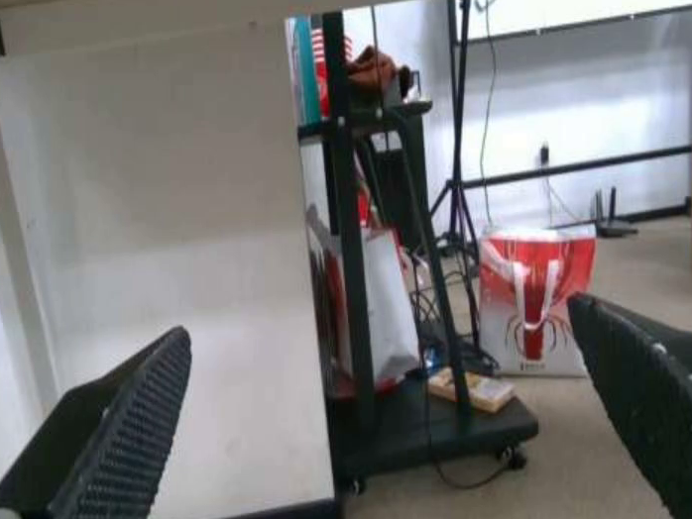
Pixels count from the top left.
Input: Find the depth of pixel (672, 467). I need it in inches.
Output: Roughly 3.4 inches.
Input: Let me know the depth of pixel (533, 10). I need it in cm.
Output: 254.1 centimetres from the camera.
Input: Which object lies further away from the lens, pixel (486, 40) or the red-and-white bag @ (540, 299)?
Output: pixel (486, 40)
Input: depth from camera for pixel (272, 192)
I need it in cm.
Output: It's 79.7 centimetres away.
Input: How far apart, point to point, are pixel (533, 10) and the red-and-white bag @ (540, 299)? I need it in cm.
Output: About 170.5 centimetres, straight-line.
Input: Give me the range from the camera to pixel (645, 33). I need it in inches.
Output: Looks like 115.8 inches.
